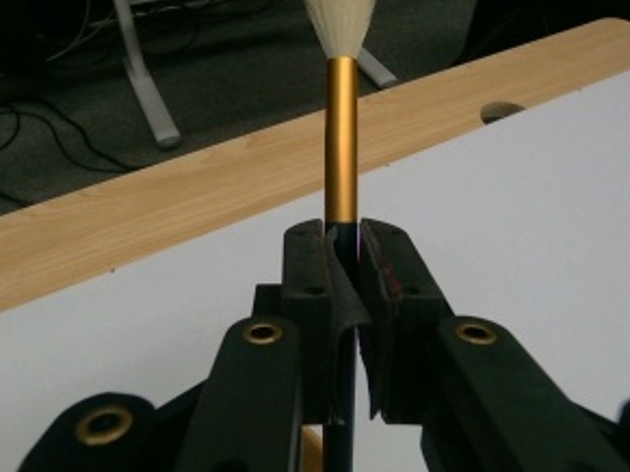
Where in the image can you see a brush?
[340, 141]

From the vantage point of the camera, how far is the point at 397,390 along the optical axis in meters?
0.081

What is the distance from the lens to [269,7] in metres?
1.848

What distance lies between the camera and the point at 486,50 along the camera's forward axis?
1361mm

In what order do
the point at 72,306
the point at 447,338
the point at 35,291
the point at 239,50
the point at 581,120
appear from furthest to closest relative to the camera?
1. the point at 239,50
2. the point at 581,120
3. the point at 35,291
4. the point at 72,306
5. the point at 447,338

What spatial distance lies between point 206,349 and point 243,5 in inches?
74.28

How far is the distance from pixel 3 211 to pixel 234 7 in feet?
3.870

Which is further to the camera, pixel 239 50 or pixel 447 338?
pixel 239 50

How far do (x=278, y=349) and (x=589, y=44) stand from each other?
56.2 cm

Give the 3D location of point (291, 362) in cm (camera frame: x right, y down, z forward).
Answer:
(-0.3, 1.8, 6.6)

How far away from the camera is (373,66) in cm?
158.6

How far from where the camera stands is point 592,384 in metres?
0.248

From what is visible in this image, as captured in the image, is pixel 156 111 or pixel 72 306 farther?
pixel 156 111

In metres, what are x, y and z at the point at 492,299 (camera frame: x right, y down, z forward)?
(0.103, 0.037, 0.277)

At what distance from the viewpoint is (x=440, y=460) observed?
0.073m

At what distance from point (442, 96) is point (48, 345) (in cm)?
36.9

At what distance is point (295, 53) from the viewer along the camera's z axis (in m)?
1.651

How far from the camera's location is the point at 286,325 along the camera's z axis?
0.074m
